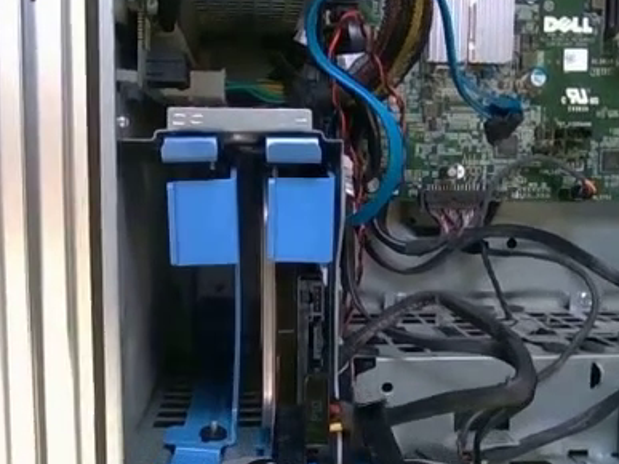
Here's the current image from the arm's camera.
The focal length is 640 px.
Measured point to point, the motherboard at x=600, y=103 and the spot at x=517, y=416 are 18 centimeters apart.
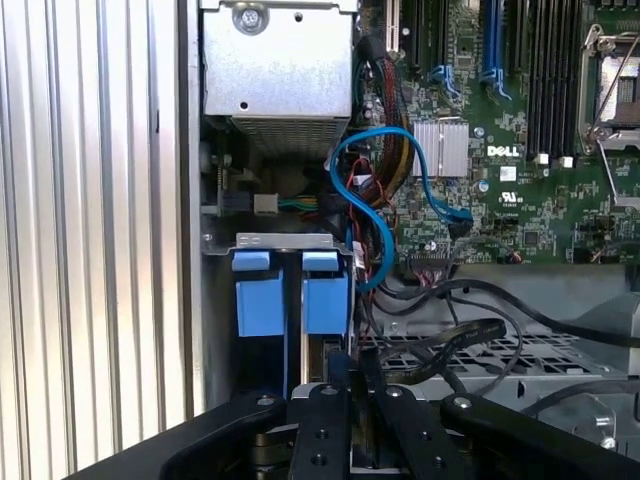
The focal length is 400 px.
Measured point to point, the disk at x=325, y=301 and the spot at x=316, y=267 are 2 centimeters apart.
